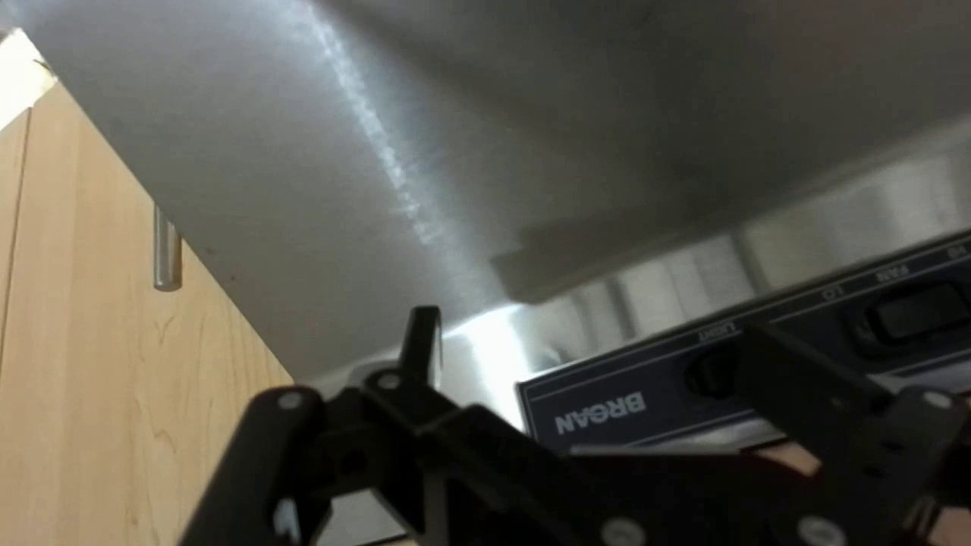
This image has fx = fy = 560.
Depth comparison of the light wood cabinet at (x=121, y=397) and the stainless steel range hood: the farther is the light wood cabinet.
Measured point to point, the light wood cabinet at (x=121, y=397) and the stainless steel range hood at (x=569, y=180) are 26.9 centimeters apart.
